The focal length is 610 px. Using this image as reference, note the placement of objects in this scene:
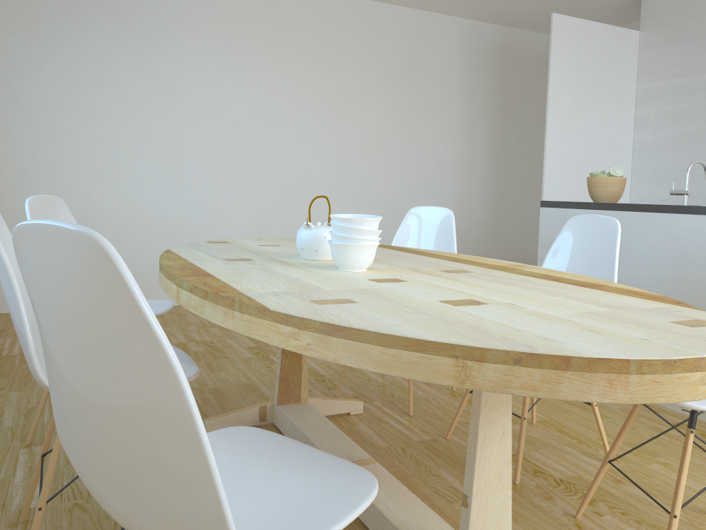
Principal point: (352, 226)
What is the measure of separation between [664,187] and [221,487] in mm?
5009

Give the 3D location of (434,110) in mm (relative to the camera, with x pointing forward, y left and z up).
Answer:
(5885, -788, 1122)

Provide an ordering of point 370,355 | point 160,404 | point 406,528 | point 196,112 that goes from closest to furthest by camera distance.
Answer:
point 160,404
point 370,355
point 406,528
point 196,112

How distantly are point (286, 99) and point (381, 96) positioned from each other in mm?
929

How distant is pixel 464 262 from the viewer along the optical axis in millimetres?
2085

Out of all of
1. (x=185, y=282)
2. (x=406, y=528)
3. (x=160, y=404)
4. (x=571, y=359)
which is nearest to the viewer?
(x=160, y=404)

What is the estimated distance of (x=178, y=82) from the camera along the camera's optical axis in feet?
15.9

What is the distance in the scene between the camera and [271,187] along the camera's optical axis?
17.1 ft

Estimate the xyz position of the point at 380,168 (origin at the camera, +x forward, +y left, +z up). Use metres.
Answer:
(5.67, -0.26, 0.54)

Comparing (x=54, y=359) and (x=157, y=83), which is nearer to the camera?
(x=54, y=359)

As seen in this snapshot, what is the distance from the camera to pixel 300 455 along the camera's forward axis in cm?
111

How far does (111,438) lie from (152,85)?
4.41 m

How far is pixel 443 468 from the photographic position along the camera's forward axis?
7.00 feet

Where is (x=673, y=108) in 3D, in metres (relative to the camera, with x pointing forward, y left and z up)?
(4.83, -2.54, 0.93)

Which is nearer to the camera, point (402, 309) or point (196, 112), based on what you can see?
point (402, 309)

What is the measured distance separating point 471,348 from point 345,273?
796 millimetres

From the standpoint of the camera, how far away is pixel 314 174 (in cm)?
538

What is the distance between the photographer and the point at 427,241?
3101 millimetres

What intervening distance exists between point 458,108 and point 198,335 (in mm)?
3449

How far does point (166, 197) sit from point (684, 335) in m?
4.35

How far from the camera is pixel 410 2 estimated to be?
5.53 metres

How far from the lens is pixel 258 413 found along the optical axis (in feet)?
7.99

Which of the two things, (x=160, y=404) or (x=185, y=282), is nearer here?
(x=160, y=404)
